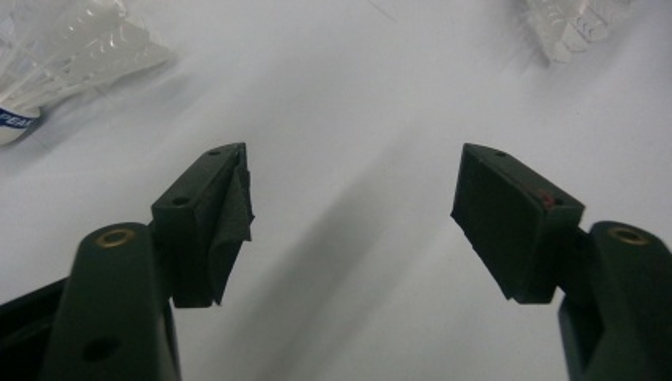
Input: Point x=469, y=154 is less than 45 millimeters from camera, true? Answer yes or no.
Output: no
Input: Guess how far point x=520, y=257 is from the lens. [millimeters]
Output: approx. 82 millimeters
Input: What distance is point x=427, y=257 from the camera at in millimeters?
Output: approx. 146 millimeters
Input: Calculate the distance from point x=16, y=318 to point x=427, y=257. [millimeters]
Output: approx. 128 millimeters
